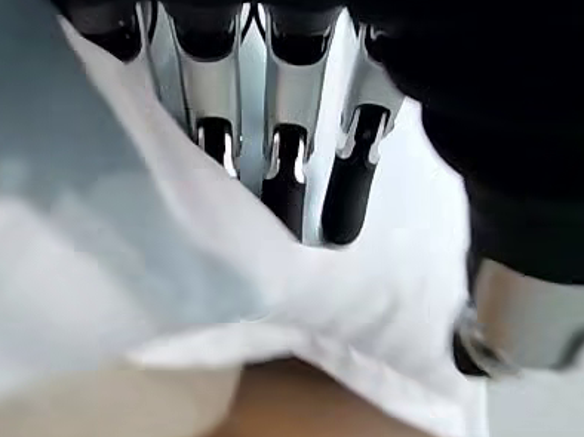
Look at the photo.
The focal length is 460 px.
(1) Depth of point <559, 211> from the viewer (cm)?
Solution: 6.7 cm or so.
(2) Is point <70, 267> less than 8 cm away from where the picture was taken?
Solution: No.
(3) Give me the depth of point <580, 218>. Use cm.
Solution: About 6.7 cm.
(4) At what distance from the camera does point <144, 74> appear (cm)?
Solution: Roughly 10.8 cm from the viewpoint.
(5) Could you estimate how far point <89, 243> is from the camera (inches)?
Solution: About 4.7 in.
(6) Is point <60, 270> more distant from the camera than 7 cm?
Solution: Yes.
